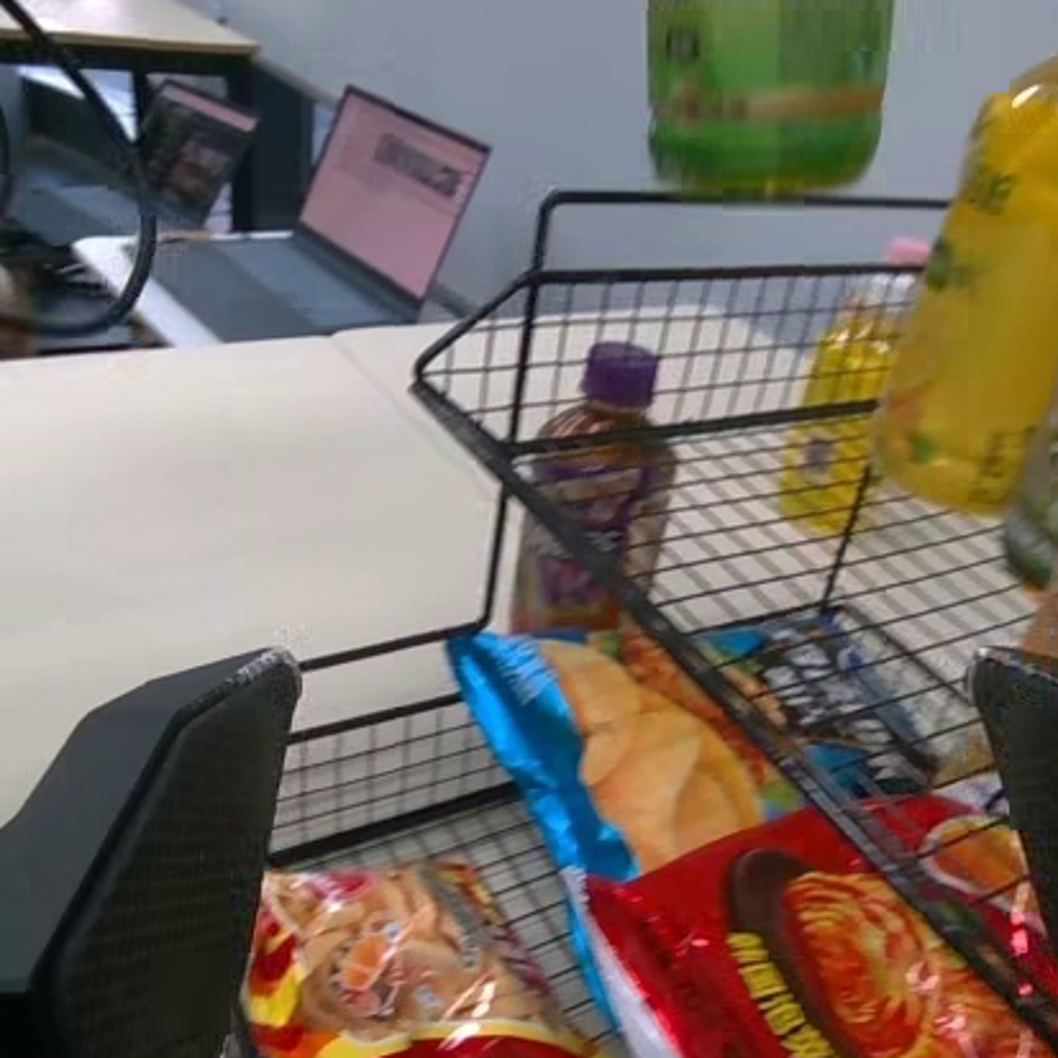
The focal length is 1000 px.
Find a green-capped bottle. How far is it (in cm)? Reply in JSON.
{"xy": [767, 57], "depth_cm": 24.9}
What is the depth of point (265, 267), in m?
1.228
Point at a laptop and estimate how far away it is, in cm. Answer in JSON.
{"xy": [395, 175], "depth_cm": 121.2}
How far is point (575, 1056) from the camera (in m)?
0.266
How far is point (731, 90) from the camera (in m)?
0.255
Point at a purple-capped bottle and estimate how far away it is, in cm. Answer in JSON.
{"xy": [613, 488], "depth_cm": 39.2}
